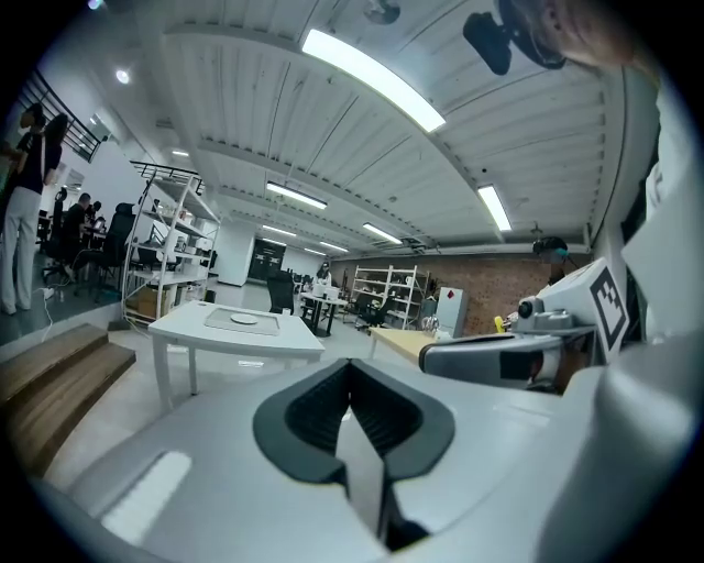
<question>camera to the spot at pixel (x=365, y=316) distance pls</question>
<answer>About 4.03 meters.</answer>
<question>The spot at pixel (x=411, y=326) vs the spot at pixel (x=259, y=245): is the first one nearer the camera? Yes or no?</question>
<answer>Yes.</answer>
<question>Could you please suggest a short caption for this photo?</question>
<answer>Gripper's view of a busy open workspace</answer>
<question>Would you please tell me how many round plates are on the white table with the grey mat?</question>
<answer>One plate</answer>
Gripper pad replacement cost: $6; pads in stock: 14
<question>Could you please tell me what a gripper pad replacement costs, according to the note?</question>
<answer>$6</answer>
<question>Estimate how far from the lens the white plate at pixel (x=243, y=319) is.</question>
<answer>About 0.76 meters.</answer>
<question>I need to know: is the spot at pixel (x=454, y=195) nearer the camera than the spot at pixel (x=341, y=338) is? Yes or no?</question>
<answer>Yes.</answer>
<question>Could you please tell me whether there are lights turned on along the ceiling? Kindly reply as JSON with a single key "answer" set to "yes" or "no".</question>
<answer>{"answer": "yes"}</answer>
